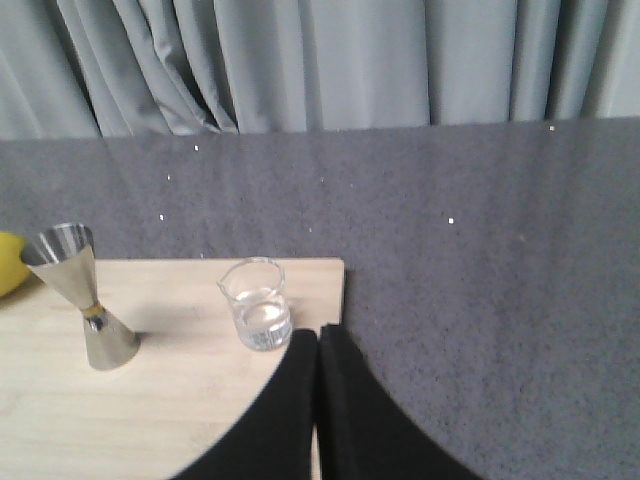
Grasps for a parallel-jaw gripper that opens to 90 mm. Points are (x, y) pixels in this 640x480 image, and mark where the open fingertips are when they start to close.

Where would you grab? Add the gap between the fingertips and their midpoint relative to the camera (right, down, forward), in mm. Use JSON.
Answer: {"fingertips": [[21, 296], [119, 253]], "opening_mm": 68, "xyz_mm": [-179, 32, 352]}

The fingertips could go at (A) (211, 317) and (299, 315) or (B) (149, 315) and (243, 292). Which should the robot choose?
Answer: A

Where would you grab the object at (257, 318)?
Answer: [[212, 317], [302, 294]]

